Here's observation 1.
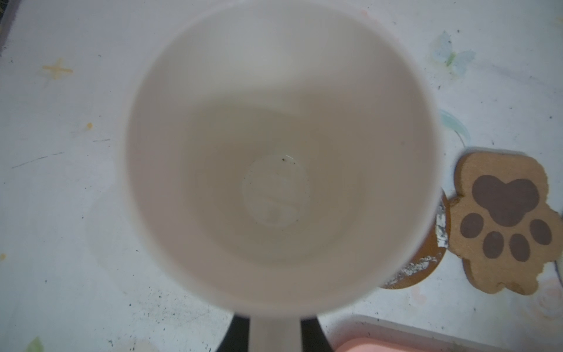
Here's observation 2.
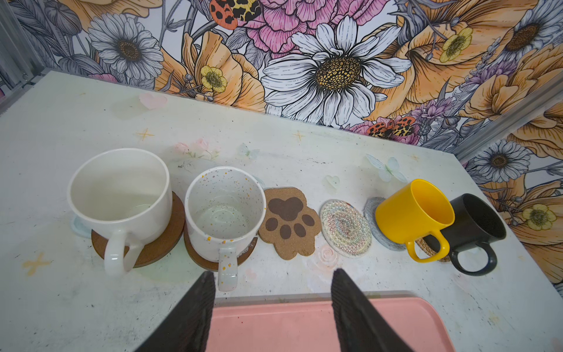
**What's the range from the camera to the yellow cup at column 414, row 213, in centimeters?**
31.9 cm

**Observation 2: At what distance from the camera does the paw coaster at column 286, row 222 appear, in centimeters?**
34.0 cm

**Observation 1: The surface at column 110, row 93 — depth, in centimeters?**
17.3 cm

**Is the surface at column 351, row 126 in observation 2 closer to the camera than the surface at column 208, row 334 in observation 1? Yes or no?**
no

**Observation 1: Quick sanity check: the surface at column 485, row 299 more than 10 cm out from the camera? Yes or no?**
yes

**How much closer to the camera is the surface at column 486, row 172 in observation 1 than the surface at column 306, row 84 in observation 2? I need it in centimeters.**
29.6 cm

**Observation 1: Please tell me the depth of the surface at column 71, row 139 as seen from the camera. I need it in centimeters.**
16.7 cm

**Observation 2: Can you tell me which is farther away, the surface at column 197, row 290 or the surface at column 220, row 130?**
the surface at column 220, row 130

